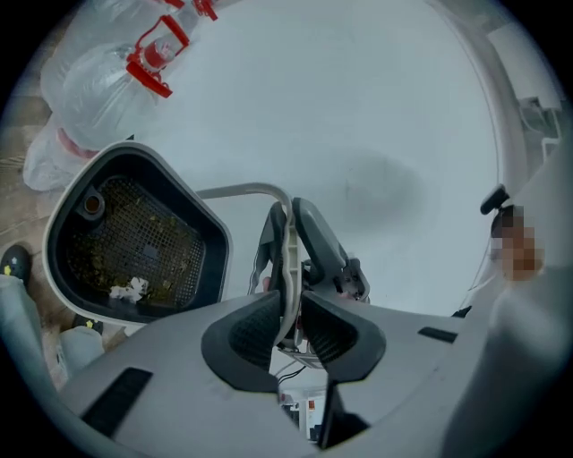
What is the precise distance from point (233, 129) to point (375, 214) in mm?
491

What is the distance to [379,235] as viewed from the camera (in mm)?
375

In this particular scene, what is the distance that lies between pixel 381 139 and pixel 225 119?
18.60 inches

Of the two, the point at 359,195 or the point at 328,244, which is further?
the point at 359,195

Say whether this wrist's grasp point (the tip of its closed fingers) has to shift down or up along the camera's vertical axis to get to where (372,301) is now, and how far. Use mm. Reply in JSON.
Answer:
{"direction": "down", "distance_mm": 224}

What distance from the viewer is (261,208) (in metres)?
0.380

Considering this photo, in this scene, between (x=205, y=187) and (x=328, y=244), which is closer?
(x=328, y=244)

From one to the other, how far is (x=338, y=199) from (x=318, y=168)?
0.104m

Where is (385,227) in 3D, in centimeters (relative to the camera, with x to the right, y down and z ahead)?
(30.7, 0.0, 36.8)

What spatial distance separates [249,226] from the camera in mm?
395

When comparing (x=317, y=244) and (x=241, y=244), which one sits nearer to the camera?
(x=317, y=244)

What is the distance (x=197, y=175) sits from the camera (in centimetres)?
36.2

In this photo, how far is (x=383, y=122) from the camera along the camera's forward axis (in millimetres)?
299

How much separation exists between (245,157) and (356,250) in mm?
428

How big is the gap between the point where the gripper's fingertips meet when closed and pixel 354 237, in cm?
33.4

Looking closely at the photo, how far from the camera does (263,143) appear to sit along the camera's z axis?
33.7 cm

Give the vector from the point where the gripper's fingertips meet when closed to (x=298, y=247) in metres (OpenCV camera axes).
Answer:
(0.003, -0.035, 0.014)

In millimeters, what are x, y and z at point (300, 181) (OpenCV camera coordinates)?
(36, -128, 356)

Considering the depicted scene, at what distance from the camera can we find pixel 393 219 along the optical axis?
362 millimetres

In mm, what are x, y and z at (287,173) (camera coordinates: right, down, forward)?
(2, -147, 354)

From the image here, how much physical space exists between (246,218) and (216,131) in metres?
0.288

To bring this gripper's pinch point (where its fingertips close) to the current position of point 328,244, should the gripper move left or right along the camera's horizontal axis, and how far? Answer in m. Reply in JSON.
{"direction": "right", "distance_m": 0.030}

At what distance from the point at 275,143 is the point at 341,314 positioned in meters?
0.395

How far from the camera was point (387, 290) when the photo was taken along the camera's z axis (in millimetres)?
410

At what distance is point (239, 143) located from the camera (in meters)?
0.338
